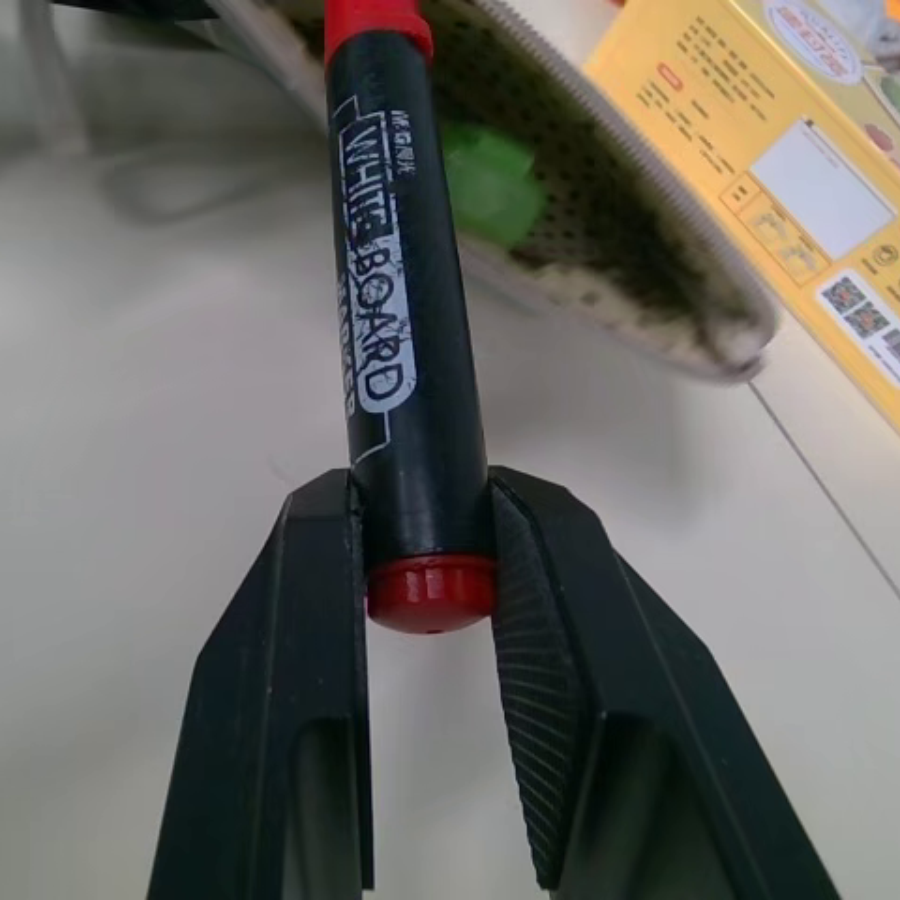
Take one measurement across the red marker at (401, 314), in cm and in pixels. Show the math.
Real size ~ 1.8 cm
Endpoints: (341, 322), (465, 307)
Apparent size = sqrt((465 - 341)**2 + (322 - 307)**2) = 125 px
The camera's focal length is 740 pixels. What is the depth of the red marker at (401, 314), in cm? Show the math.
Distance from the camera = focal length * real size / apparent size = 740 * 1.8 / 125 = 10.7 cm
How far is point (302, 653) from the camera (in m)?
0.063
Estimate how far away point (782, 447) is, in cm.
25.6
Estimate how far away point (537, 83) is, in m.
0.166
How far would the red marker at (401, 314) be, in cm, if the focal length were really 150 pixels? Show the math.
Distance from the camera = focal length * real size / apparent size = 150 * 1.8 / 125 = 2.2 cm
